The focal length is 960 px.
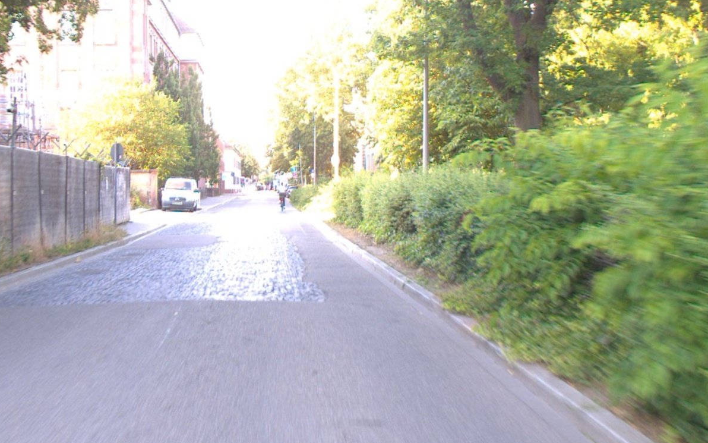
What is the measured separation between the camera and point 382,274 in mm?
17779

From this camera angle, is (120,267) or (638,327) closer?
(638,327)

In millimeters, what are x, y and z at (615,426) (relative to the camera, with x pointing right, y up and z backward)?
(1619, -1208, -6102)

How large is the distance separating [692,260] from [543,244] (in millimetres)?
3773

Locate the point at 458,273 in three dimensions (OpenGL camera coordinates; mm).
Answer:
(1494, -715, -13934)

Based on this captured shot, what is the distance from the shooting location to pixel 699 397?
523 centimetres

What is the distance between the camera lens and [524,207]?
9.49 metres

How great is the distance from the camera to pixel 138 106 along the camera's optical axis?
58.3m

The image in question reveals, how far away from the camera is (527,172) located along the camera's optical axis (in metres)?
9.82

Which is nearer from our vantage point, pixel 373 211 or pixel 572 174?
pixel 572 174

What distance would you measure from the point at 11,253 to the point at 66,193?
19.0 ft

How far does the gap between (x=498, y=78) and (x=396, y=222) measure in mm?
4471

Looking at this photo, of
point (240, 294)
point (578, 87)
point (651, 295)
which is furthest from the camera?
point (578, 87)

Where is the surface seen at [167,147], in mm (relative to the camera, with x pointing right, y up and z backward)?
(-11656, 4394, -59182)

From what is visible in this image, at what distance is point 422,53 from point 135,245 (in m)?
10.9

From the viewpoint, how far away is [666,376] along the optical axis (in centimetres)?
502

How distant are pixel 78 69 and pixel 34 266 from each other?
53166 mm

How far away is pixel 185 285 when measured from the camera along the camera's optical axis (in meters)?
15.8

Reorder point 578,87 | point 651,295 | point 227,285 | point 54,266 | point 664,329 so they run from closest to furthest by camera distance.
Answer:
point 664,329
point 651,295
point 227,285
point 54,266
point 578,87

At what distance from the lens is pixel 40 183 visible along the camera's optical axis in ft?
66.5

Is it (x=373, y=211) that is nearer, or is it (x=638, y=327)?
(x=638, y=327)

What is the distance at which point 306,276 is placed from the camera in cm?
1772

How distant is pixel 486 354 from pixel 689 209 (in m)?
3.99
